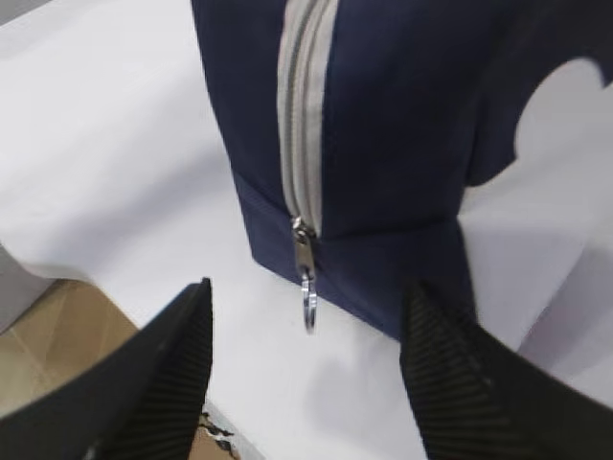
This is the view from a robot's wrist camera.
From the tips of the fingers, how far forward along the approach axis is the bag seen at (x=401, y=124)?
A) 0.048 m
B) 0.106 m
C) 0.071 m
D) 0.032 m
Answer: D
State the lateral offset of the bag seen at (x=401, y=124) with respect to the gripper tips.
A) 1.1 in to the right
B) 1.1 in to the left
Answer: A
